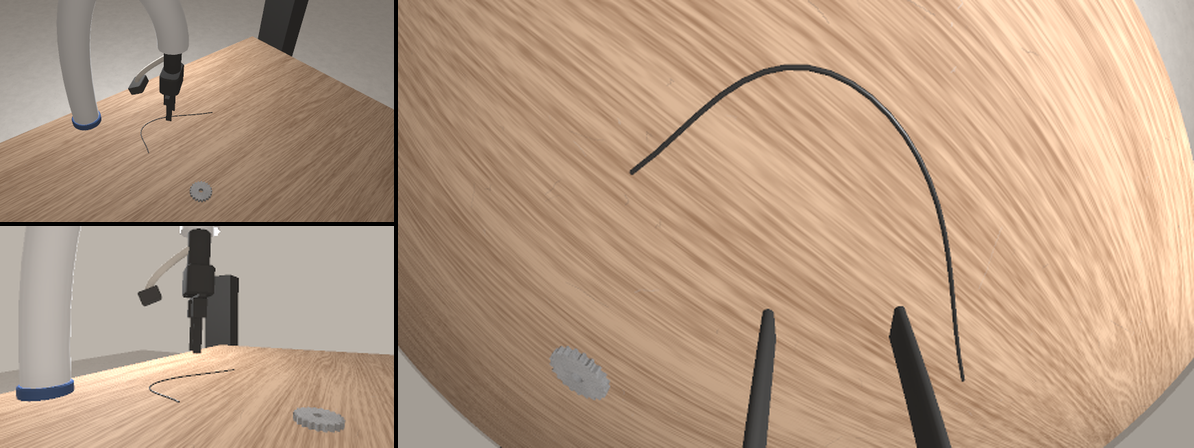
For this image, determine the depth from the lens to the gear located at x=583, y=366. 8.8 inches
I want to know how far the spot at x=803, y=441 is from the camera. 10.3 inches
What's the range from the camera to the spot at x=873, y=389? 9.1 inches
